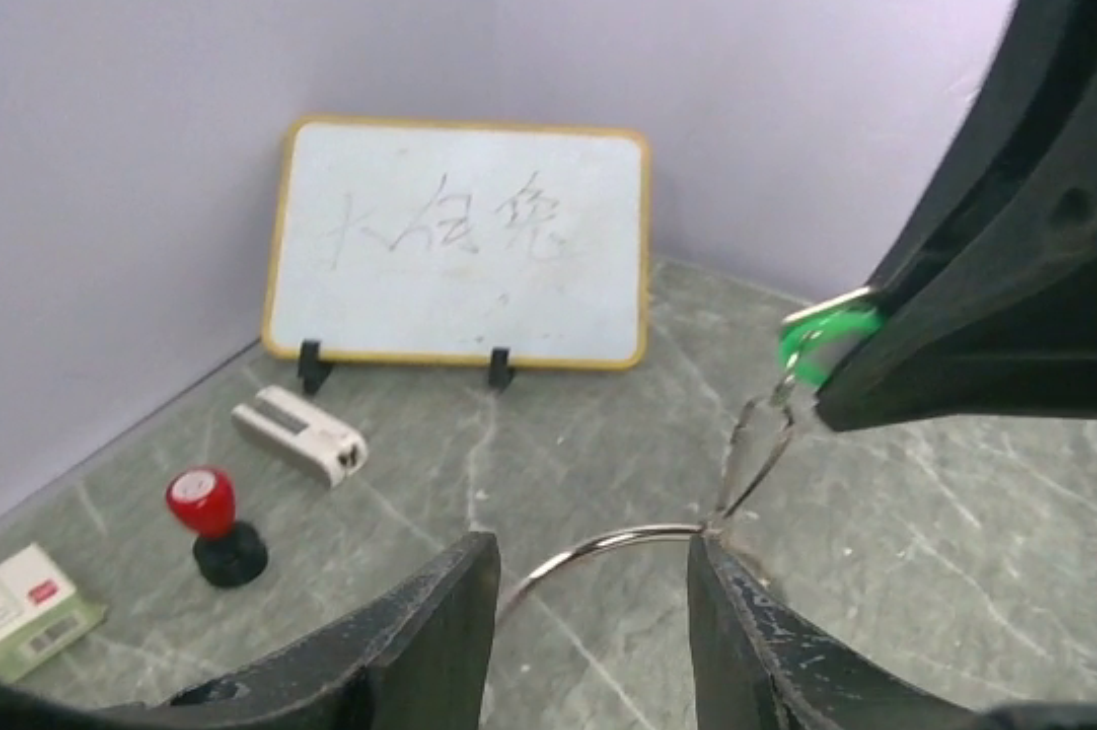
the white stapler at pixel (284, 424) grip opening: 1.7 in.
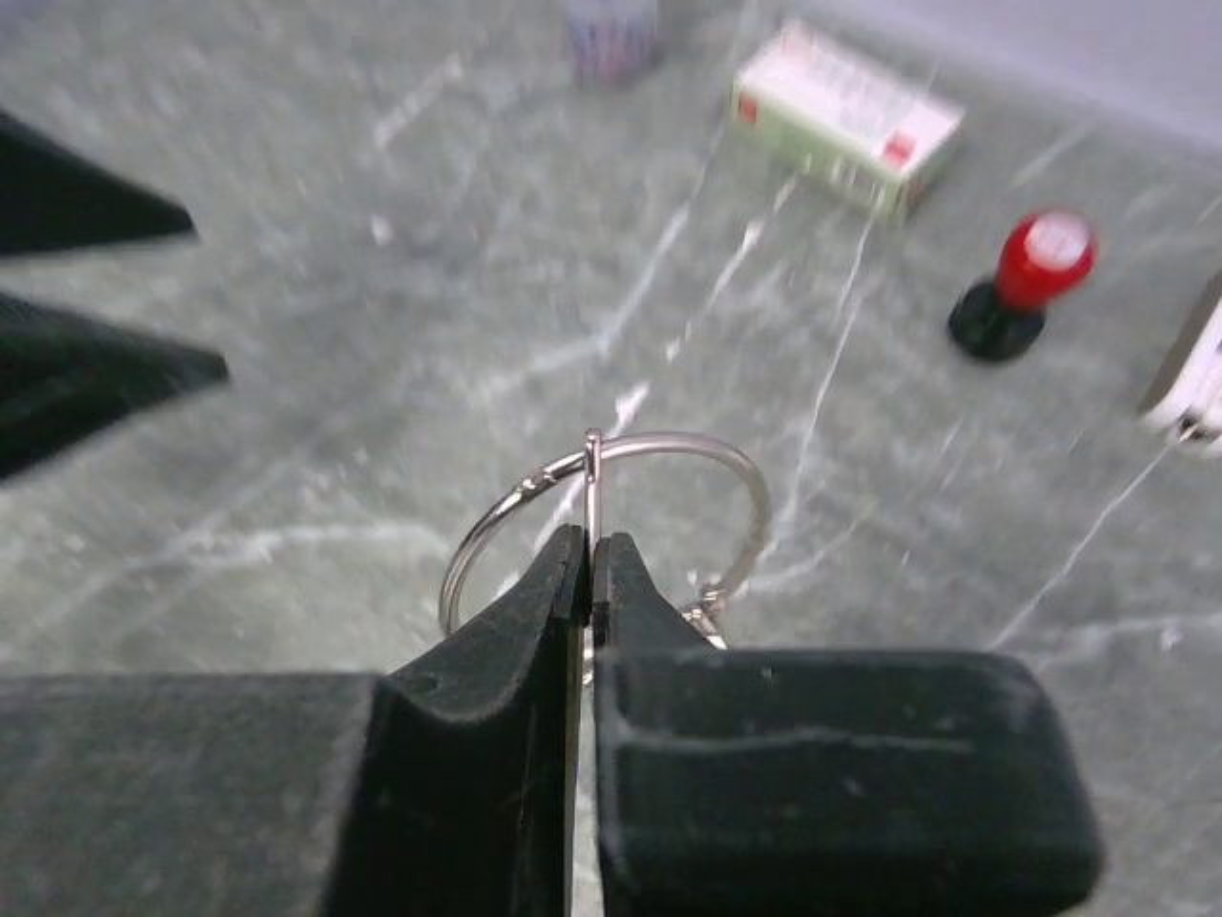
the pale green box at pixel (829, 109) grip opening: 2.6 in.
